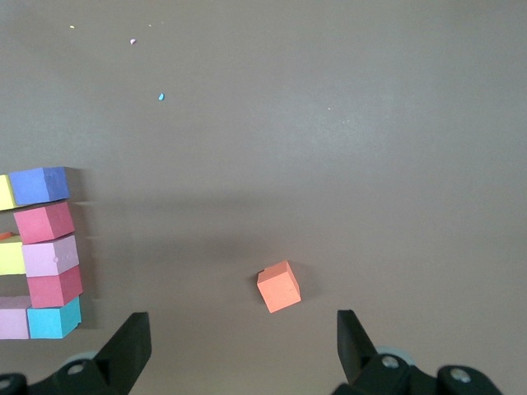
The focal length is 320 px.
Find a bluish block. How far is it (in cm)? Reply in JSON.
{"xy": [43, 184], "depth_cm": 54.9}
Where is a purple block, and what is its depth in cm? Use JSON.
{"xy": [50, 258], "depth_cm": 56.2}
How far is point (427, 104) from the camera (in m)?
0.56
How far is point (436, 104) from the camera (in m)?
0.56
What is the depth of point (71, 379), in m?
0.10
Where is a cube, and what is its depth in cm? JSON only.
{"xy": [278, 288], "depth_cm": 55.8}
